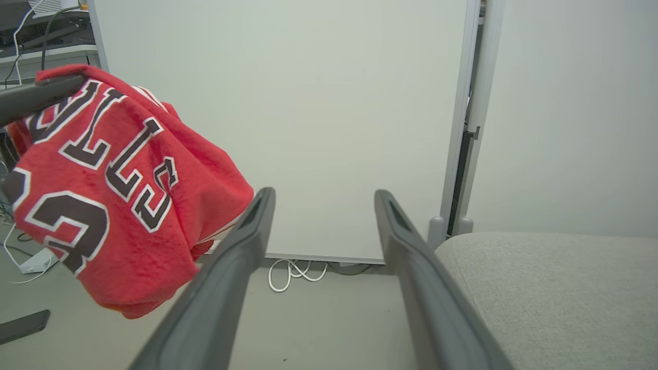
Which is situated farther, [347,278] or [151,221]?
[347,278]

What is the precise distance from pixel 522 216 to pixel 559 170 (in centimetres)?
15.4

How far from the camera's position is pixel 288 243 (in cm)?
84.3

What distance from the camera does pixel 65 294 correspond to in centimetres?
80.2

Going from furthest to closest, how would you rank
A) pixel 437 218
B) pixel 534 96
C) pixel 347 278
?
pixel 347 278 → pixel 437 218 → pixel 534 96

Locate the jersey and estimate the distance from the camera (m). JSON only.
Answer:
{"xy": [119, 195], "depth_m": 0.161}

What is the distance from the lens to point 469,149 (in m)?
0.663

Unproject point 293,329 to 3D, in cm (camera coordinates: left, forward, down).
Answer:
(9.1, 67.9, 39.6)

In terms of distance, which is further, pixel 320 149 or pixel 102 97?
pixel 320 149

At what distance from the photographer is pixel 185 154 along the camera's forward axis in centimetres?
18.7

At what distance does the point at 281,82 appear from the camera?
0.659 metres

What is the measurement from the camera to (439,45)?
582 millimetres

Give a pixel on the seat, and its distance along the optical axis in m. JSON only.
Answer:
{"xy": [555, 288], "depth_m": 0.310}

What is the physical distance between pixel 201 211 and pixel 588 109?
846mm

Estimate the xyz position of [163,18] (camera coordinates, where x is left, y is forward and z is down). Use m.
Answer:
(0.427, 0.638, -0.431)

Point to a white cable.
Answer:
(293, 270)

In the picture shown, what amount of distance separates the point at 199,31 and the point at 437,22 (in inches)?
23.13

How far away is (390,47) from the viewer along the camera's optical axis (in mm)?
597

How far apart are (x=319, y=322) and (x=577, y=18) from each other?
95.9 centimetres

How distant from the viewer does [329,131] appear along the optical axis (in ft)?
2.258
